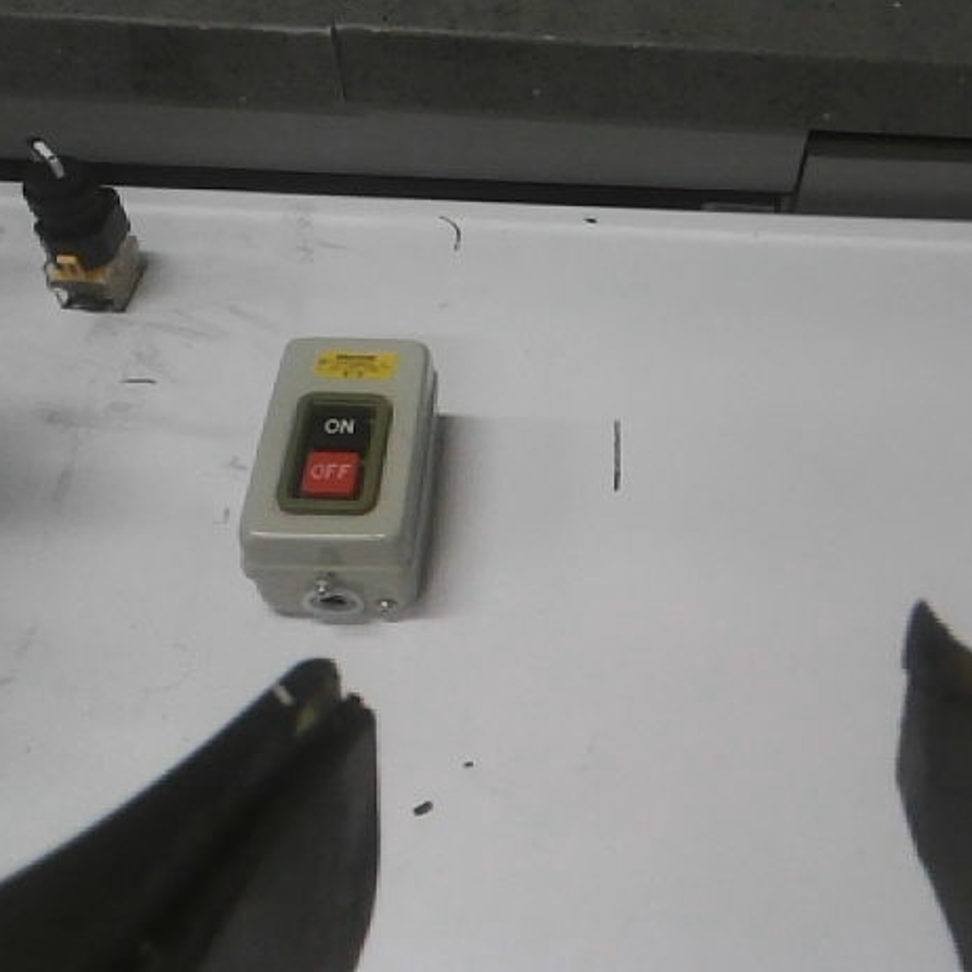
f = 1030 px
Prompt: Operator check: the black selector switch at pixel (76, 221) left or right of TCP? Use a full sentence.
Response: With the gripper as reference, the black selector switch at pixel (76, 221) sits to the left.

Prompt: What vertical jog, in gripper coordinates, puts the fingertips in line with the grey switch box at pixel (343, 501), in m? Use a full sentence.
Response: In the end effector's frame, the vertical correction needed to align with the grey switch box at pixel (343, 501) is 0.069 m down.

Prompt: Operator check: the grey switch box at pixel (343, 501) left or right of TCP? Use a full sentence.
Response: With the gripper as reference, the grey switch box at pixel (343, 501) sits to the left.

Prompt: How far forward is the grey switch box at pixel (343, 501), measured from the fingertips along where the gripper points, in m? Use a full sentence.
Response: Counting only the direction the gripper points, the grey switch box at pixel (343, 501) is ahead of the jaw tips by 0.218 m.

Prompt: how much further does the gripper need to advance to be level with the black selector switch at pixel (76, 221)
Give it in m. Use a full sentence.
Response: The forward offset of the black selector switch at pixel (76, 221) from the gripper's fingertips along the gripper's pointing direction is 0.339 m.

